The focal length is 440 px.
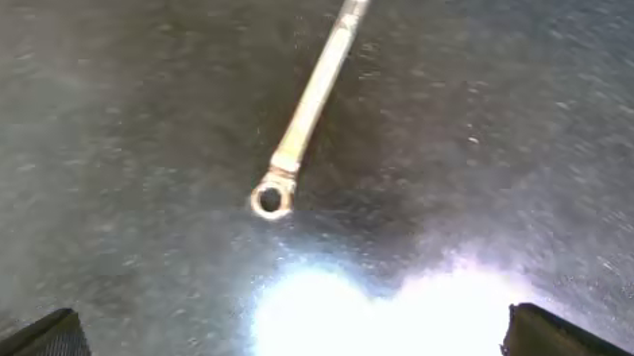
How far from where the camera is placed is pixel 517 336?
0.09 meters

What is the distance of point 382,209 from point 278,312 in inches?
3.44

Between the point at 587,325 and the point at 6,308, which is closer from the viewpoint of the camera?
the point at 587,325

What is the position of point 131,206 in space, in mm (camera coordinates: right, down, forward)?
(-119, 19, 272)

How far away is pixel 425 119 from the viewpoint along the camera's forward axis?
26.2 centimetres

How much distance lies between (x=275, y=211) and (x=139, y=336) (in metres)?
0.12

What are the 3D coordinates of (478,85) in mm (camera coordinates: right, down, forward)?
(93, -54, 260)

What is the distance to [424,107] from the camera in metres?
0.26

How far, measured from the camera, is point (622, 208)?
0.824ft

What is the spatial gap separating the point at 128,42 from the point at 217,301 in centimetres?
17.7

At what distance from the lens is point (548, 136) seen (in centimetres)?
25.6

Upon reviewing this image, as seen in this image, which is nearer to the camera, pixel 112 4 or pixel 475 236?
pixel 475 236

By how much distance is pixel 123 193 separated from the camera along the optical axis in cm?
27.3

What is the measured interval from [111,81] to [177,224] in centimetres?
10.4

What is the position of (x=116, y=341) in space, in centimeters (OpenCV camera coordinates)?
(-12.7, 10.4, 26.9)

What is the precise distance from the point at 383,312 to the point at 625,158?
6.25 inches

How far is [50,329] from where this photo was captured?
0.08 m

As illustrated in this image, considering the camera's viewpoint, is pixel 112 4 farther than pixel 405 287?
Yes

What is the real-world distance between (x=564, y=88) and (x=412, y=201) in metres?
0.11

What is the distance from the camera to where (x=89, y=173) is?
0.28 m

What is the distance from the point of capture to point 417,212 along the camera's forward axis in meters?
0.26
